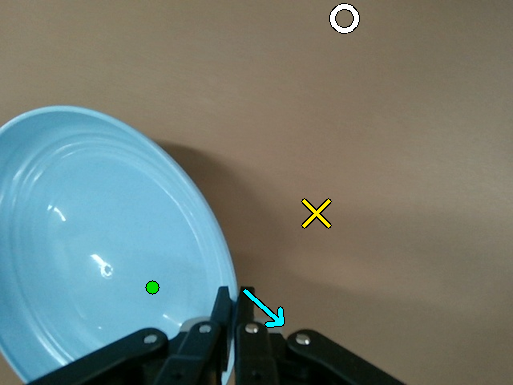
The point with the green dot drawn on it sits 6.7 inches from the camera.
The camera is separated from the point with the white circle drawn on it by 7.7 inches.
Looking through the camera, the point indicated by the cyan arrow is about 8.8 inches away.
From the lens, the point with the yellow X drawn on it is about 8.4 inches away.
